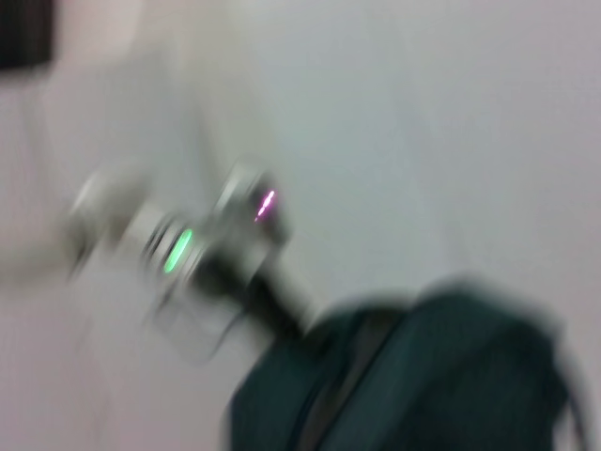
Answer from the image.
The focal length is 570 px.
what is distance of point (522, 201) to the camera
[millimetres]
651 millimetres
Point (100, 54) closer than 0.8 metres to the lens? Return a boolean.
false
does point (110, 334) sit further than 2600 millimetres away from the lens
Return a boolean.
false
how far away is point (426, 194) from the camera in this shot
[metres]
0.782 metres
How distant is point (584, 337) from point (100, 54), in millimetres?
1208 millimetres
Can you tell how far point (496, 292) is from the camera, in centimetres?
71.3 centimetres
